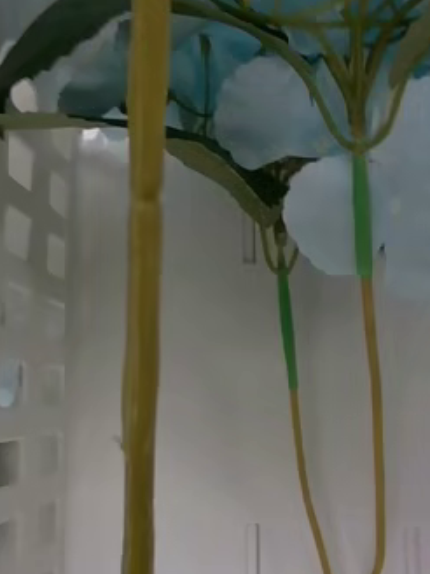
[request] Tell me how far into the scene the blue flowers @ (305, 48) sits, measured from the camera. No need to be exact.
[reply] 0.19 m.
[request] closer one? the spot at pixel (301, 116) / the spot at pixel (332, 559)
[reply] The spot at pixel (301, 116).
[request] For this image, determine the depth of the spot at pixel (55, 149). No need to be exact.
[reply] 0.27 m.
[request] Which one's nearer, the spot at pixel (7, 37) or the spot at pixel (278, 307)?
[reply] The spot at pixel (7, 37).
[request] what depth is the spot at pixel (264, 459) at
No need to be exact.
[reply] 0.27 m.
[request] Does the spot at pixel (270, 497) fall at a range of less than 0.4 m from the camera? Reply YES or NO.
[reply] YES.
